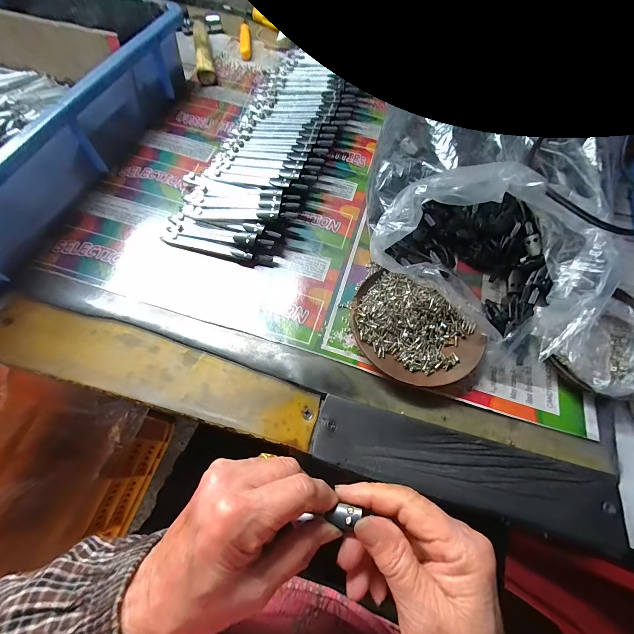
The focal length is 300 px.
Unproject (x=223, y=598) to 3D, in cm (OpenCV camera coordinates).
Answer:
(-4.5, 13.6, 14.6)

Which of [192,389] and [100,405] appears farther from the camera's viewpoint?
[100,405]

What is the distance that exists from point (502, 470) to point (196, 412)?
0.775 feet

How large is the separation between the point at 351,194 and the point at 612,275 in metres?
0.249

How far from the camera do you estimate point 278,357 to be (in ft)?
0.845

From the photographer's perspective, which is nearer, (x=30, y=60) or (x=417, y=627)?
(x=417, y=627)

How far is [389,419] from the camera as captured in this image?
24.0cm

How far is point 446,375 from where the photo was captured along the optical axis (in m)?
0.250

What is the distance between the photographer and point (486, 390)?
26.0 centimetres

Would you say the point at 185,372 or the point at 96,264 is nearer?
the point at 185,372

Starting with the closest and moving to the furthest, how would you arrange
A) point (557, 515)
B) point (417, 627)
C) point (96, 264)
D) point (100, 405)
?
point (417, 627) → point (557, 515) → point (96, 264) → point (100, 405)

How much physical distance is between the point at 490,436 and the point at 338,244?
0.223 metres

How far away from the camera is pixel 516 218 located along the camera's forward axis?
310mm

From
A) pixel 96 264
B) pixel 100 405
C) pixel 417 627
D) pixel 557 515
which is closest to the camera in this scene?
pixel 417 627

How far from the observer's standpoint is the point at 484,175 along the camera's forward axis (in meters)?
0.253

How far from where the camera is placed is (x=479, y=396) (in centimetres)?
25.7

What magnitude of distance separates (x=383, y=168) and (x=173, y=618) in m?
0.352

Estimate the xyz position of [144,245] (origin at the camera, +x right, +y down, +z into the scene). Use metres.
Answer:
(-0.171, -0.070, 0.300)

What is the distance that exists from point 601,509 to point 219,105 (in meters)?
0.567

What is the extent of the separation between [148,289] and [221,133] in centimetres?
22.3

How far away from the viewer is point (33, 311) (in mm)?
266

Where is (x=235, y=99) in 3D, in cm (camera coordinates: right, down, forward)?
(-11.1, -29.4, 41.0)

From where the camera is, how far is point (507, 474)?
22.7 centimetres
